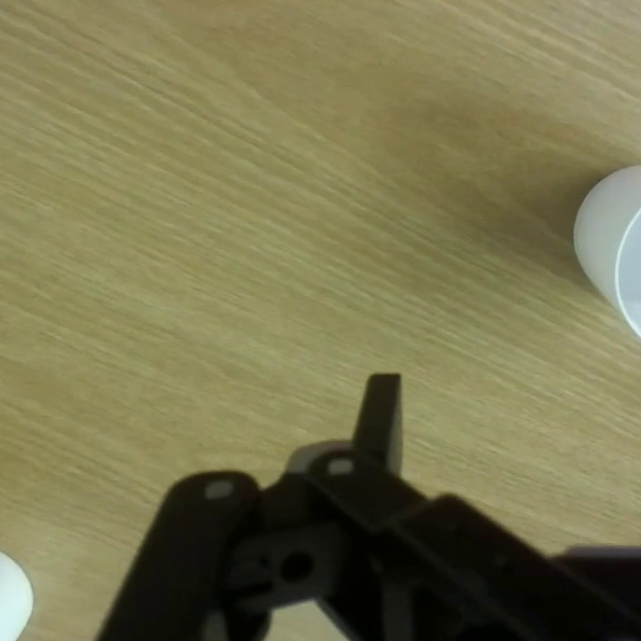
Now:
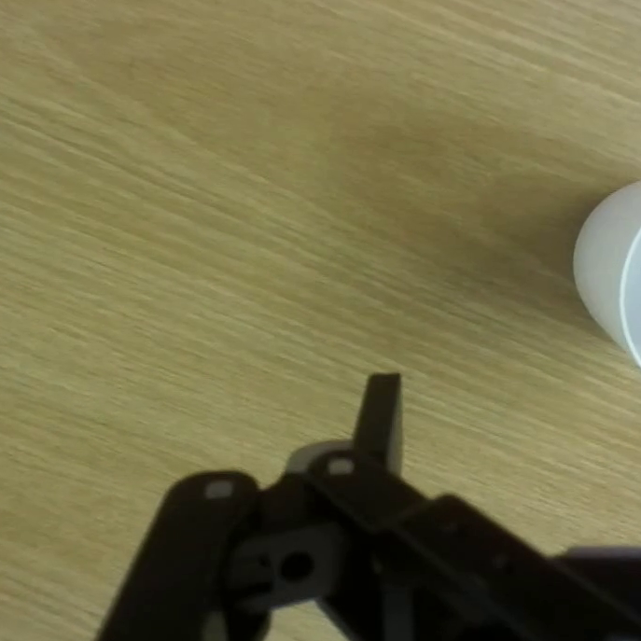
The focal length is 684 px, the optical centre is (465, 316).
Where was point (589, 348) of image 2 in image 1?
[579, 299]
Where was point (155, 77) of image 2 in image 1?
[238, 43]
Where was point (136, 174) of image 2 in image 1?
[216, 125]
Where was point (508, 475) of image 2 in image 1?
[505, 397]
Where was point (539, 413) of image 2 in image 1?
[534, 349]
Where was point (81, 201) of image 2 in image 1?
[167, 143]
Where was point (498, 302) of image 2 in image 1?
[510, 256]
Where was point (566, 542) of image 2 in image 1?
[546, 454]
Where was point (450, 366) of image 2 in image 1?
[465, 305]
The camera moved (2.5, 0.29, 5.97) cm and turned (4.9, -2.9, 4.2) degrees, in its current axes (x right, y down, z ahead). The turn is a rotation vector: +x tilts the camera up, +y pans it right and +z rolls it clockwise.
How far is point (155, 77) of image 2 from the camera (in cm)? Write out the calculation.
Match in image 1: (238, 43)
Lens distortion: small
With the camera's turn undone = (238, 43) rotated by (-4.9, 2.9, -4.2) degrees = (265, 127)
Shift in x = 265 - 155 = 110 px
Pixels from centre = 265 - 465 = -200 px
Depth = (focal length * move right - pixels from centre * move ahead) / shift = (684 * 2.5 - (-200) * 5.97) / 110 = (1710 - (-1194)) / 110 = 2904 / 110 = 26.4 cm
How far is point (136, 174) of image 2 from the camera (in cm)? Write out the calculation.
Match in image 1: (216, 125)
Lens distortion: small
With the camera's turn undone = (216, 125) rotated by (-4.9, 2.9, -4.2) degrees = (248, 206)
Shift in x = 248 - 136 = 112 px
Pixels from centre = 248 - 465 = -217 px
Depth = (focal length * move right - pixels from centre * move ahead) / shift = (684 * 2.5 - (-217) * 5.97) / 112 = (1710 - (-1295.49)) / 112 = 3005.49 / 112 = 26.8 cm
